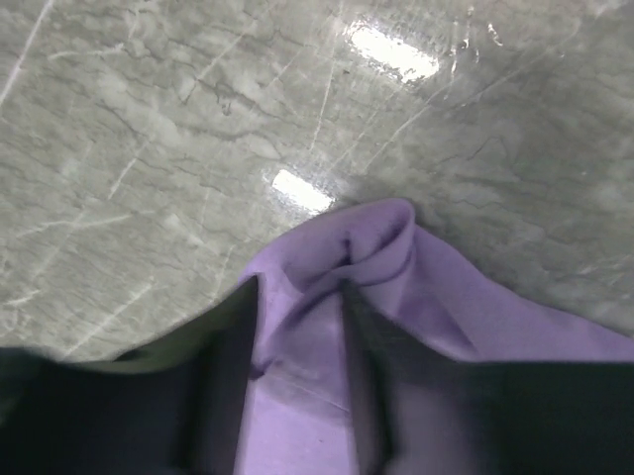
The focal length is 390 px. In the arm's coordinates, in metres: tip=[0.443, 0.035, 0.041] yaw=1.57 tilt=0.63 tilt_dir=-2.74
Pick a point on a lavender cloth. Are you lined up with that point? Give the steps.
Lavender cloth: at (412, 276)
Going straight down, the gripper lands at: (306, 277)
Error right in the picture: about 0.041 m
Error up in the picture: about 0.002 m
Picture right, in the arm's axes = (cos(yaw), sin(yaw)) = (cos(1.57), sin(1.57)) = (0.001, 1.000)
Picture up, in the arm's axes = (-sin(yaw), cos(yaw)) = (-1.000, 0.001)
Move = error right * picture right + error up * picture up = 0.041 * (0.001, 1.000) + 0.002 * (-1.000, 0.001) = (-0.002, 0.041) m
Goal = tip + move = (0.443, 0.035) + (-0.002, 0.041) = (0.441, 0.076) m
Distance to move = sqrt((-0.002)^2 + 0.041^2) = 0.041 m
Lined up (within 0.02 m)? 0.041 >= 0.02, so no
